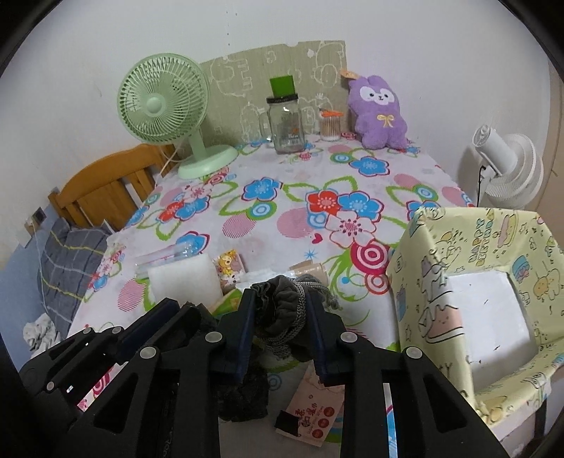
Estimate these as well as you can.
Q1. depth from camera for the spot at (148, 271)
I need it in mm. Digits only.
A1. 197

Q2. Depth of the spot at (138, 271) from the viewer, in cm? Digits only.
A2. 26.8

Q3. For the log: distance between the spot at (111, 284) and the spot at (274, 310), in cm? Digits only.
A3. 32.4

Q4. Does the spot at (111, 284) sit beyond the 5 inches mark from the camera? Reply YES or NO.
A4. YES

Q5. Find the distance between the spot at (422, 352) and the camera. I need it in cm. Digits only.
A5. 6.3

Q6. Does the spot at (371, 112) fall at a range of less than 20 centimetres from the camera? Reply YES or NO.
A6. NO

